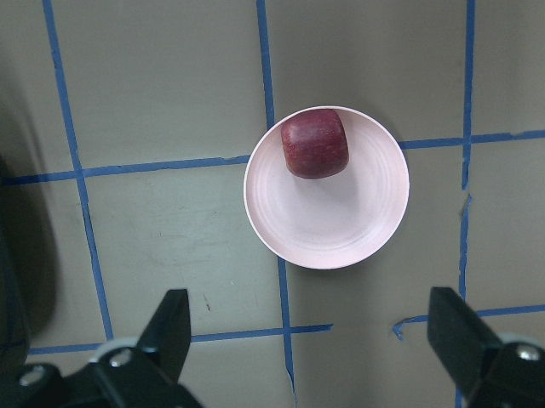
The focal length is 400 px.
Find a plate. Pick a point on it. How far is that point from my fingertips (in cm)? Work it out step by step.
Where the fingertips would meet: at (308, 299), depth ≈ 15.9 cm
Plate: at (331, 230), depth ≈ 50.1 cm
Forward = object depth - fingertip depth = 50.1 - 15.9 = 34.2 cm
Right of the fingertips ≈ 5.4 cm
Down from the fingertips ≈ -0.3 cm
Straight-line distance = sqrt(forward^2 + right^2 + down^2) = sqrt(34.2^2 + 5.4^2 + (-0.3)^2) = 34.6 cm
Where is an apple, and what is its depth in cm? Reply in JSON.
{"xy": [315, 144], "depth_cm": 40.3}
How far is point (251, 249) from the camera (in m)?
0.512
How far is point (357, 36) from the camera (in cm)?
45.8
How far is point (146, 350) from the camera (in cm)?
10.9
